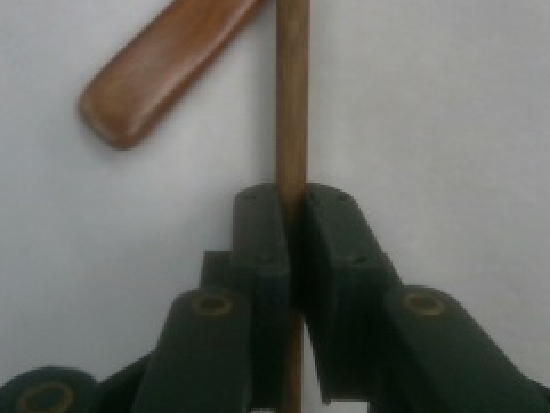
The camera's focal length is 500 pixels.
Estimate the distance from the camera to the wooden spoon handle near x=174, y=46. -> The depth is 0.101 m.
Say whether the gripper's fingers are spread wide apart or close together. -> The gripper's fingers are close together, around the thin stick.
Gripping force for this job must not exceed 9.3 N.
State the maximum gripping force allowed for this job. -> The maximum gripping force allowed is 9.3 N.
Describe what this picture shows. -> A dark gripper is lined up with a thin brown wooden stick over a pale surface, with a wider, rounded wooden piece at the upper left.
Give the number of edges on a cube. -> 12 edges
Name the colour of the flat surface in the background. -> Whitish grey
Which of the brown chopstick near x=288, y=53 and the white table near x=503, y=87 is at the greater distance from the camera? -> The white table is farther.
